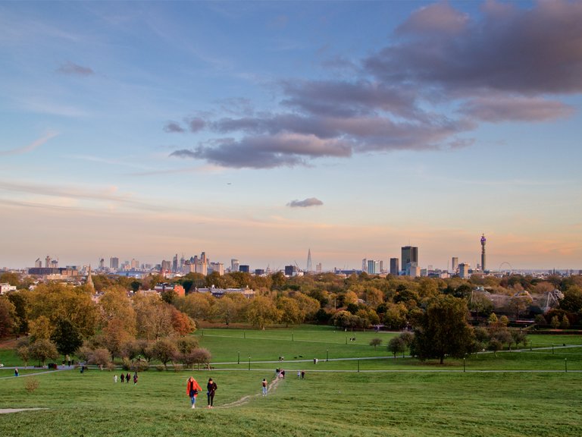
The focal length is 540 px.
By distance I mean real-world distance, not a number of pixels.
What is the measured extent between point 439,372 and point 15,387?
136 ft

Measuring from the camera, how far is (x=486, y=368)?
6267cm

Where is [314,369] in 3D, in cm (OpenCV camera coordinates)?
(278, 1791, 6443)

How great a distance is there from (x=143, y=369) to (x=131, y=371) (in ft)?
4.46

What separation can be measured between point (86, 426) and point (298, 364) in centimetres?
4786

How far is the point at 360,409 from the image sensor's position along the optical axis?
34.0 m

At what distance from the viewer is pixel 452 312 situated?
69604mm

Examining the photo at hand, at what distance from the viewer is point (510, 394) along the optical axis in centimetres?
4448

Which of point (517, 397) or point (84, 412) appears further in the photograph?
point (517, 397)

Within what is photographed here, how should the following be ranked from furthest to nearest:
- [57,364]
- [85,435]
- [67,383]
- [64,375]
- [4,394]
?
[57,364] > [64,375] > [67,383] > [4,394] > [85,435]

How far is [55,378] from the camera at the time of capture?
54.4 m

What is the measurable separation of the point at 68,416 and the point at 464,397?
2887cm

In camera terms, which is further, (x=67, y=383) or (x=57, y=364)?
(x=57, y=364)

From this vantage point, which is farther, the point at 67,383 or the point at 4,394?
the point at 67,383

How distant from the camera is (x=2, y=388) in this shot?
149 feet

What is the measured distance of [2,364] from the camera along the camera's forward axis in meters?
71.2

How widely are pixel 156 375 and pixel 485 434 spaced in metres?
39.3

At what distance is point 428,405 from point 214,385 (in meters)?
15.1

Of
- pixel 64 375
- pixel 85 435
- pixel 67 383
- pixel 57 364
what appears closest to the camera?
pixel 85 435

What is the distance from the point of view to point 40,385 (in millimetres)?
47414

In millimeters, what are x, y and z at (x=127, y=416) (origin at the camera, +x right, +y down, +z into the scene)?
(-7520, 9125, 25385)

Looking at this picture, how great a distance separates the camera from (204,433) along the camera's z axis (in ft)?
73.0

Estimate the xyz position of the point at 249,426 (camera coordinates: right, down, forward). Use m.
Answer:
(-1.79, 9.12, 23.84)
